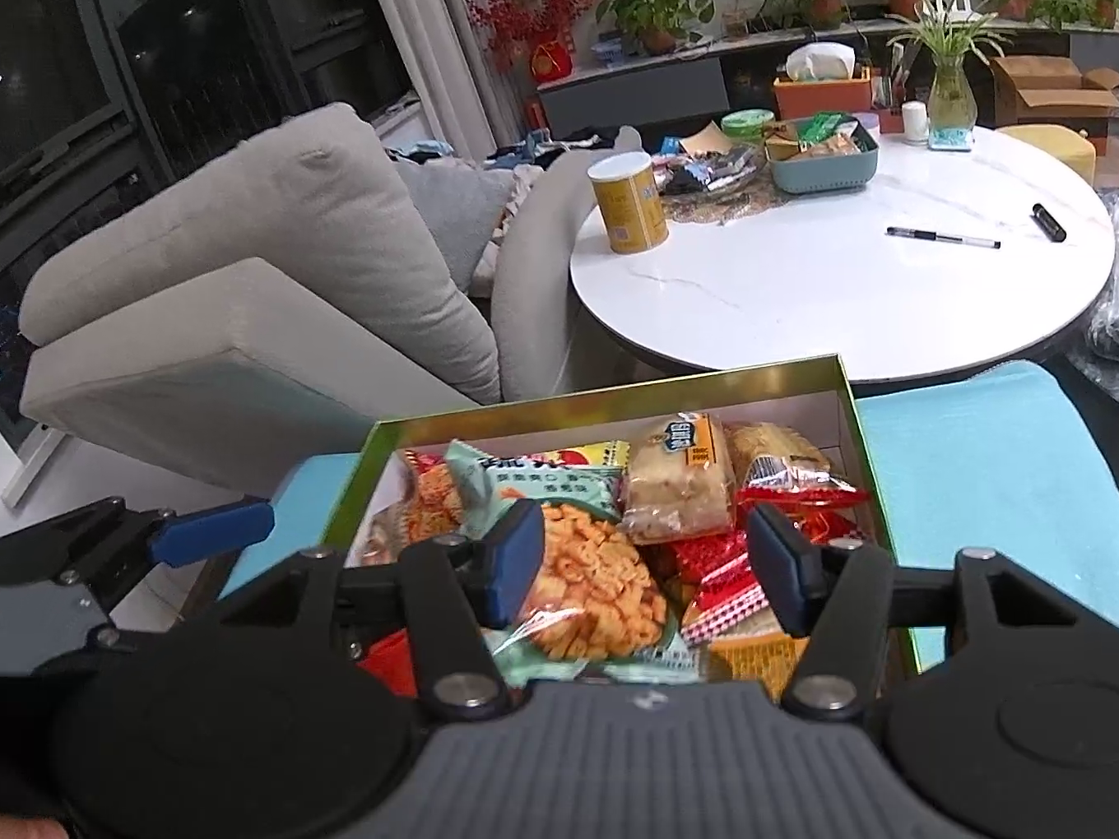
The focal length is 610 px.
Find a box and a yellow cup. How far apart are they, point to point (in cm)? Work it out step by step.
Box: at (1039, 90), depth ≈ 154.6 cm
Yellow cup: at (623, 178), depth ≈ 74.9 cm
Gap in the image plane ≈ 148.0 cm
Depth gap = 154.6 - 74.9 = 79.7 cm
Distance = √(gap in the image plane² + depth gap²) = √(148.0² + 79.7²) = 168.1 cm
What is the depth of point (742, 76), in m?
2.02
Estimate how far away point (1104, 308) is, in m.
0.55
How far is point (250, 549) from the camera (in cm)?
38.0
